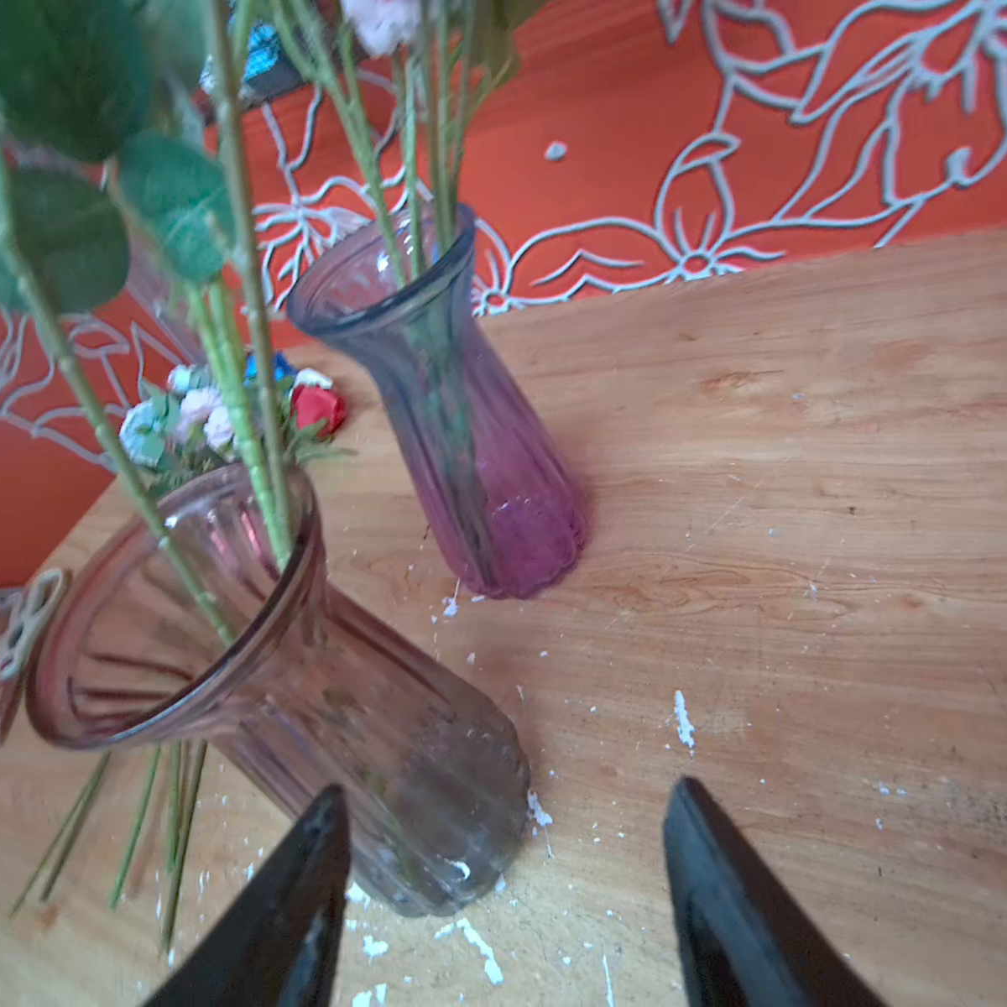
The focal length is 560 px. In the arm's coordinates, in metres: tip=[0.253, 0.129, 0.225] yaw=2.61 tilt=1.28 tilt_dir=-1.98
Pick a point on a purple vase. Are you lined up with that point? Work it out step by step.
Purple vase: at (500, 498)
Going straight down, the gripper lands at: (701, 988)
Error right in the picture ~ -0.062 m
Error up in the picture ~ 0.210 m
Picture right, in the arm's axes = (cos(yaw), sin(yaw)) = (cos(2.61), sin(2.61)) = (-0.862, 0.507)
Picture up, in the arm's axes = (-sin(yaw), cos(yaw)) = (-0.507, -0.862)
Move = error right * picture right + error up * picture up = -0.062 * (-0.862, 0.507) + 0.210 * (-0.507, -0.862) = (-0.053, -0.212) m
Goal = tip + move = (0.253, 0.129) + (-0.053, -0.212) = (0.200, -0.083) m
Distance to move = sqrt((-0.053)**2 + (-0.212)**2) = 0.219 m
Lined up (within 0.02 m)? 0.219 >= 0.02, so no
